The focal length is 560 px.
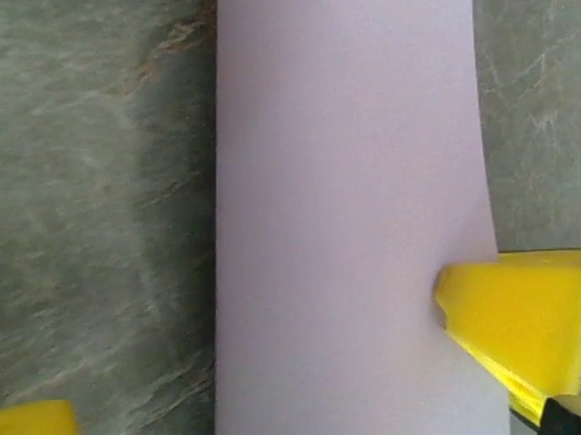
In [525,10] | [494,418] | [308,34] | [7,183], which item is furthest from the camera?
[525,10]

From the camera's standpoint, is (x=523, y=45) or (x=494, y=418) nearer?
(x=494, y=418)

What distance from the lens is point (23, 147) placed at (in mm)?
102

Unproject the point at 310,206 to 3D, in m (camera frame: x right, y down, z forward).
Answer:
(0.005, -0.003, 0.131)

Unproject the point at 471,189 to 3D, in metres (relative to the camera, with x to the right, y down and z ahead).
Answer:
(0.049, -0.008, 0.149)

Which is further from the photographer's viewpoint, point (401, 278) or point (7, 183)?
point (401, 278)

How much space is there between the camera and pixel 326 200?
0.131 m

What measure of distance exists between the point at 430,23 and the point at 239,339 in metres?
0.093

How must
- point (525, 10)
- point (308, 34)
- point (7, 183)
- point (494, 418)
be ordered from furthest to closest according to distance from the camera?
point (525, 10)
point (494, 418)
point (308, 34)
point (7, 183)

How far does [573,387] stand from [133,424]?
0.322ft

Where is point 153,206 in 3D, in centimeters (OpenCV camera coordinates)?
(-3.0, -0.2, 12.2)

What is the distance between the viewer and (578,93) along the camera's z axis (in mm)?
312

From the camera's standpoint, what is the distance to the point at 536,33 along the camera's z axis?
0.863ft

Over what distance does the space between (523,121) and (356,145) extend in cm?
16.1

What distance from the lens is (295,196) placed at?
130 mm

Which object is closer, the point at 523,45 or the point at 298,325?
the point at 298,325

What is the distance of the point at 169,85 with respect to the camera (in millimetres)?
123

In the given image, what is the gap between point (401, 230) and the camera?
5.42 inches

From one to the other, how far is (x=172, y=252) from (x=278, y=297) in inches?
1.06

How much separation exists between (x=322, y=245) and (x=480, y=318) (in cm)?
4.3

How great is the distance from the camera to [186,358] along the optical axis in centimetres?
13.1

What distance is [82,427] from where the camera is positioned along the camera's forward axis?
4.48 inches

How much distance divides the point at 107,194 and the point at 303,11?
6.1 cm
